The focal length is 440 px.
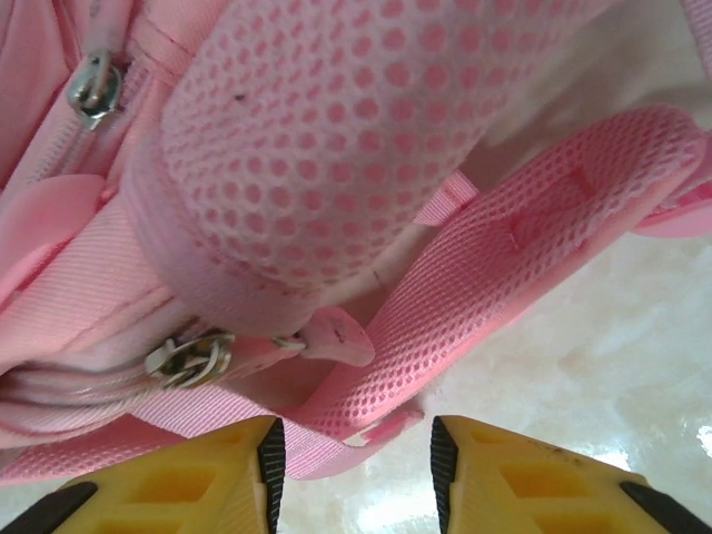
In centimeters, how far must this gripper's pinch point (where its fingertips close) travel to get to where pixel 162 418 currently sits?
7.0

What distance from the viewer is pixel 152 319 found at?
0.070 meters

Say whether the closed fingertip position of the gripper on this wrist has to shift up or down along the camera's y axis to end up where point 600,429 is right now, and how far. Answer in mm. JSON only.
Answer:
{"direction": "down", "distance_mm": 28}

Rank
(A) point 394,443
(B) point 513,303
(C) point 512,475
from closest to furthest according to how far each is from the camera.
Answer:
(C) point 512,475 → (B) point 513,303 → (A) point 394,443

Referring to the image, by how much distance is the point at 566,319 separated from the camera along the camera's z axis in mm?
173

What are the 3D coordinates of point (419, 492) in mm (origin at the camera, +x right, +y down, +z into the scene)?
(30, 105, 208)

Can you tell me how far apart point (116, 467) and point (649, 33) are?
19.8 centimetres

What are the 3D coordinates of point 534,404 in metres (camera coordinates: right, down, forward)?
(0.074, 0.055, 0.182)

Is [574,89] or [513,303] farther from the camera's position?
[574,89]

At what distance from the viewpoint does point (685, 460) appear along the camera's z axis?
0.531 ft

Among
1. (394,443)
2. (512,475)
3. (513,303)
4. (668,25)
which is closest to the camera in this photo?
(512,475)

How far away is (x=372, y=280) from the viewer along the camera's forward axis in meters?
0.203

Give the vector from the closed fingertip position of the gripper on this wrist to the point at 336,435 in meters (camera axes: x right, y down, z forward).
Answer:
(-0.007, 0.018, 0.050)

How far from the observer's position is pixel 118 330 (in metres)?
0.072

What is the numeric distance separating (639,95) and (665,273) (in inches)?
2.54

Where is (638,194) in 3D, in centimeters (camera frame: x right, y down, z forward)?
(7.3, -2.0, 11.3)

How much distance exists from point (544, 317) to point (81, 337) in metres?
0.160

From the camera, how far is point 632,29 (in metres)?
0.152

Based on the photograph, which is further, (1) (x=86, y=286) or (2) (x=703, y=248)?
(2) (x=703, y=248)

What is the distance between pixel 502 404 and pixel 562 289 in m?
0.055

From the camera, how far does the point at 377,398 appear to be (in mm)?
138

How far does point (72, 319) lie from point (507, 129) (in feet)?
0.526

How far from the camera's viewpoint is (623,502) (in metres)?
0.058

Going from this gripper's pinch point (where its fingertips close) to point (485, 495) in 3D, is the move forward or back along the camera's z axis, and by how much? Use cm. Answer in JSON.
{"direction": "back", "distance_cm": 3.3}

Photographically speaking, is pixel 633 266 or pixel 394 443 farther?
pixel 394 443

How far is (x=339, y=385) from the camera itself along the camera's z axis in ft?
0.481
